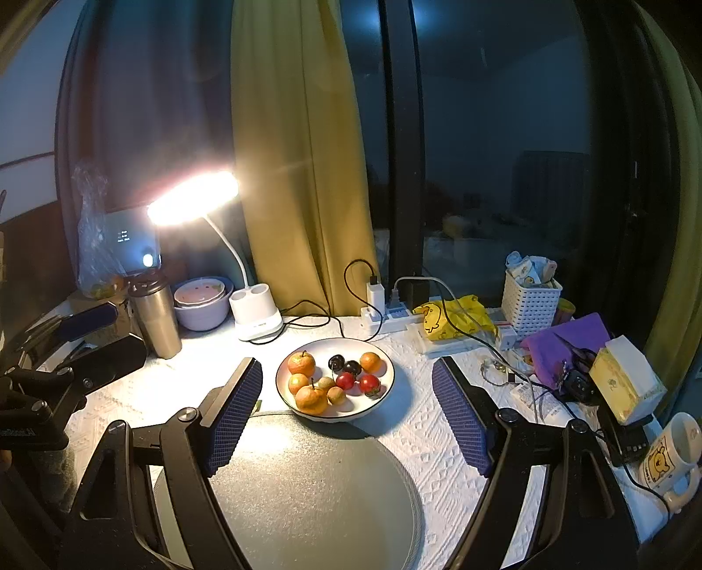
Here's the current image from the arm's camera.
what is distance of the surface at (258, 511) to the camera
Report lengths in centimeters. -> about 20.5 centimeters
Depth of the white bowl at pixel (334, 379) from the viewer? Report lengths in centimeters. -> about 40.4 centimeters
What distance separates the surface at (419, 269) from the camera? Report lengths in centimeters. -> about 59.0 centimeters
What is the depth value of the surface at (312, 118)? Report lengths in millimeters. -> about 394 millimeters
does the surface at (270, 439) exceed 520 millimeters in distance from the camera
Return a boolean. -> false
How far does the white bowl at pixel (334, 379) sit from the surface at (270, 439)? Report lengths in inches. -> about 5.5 inches
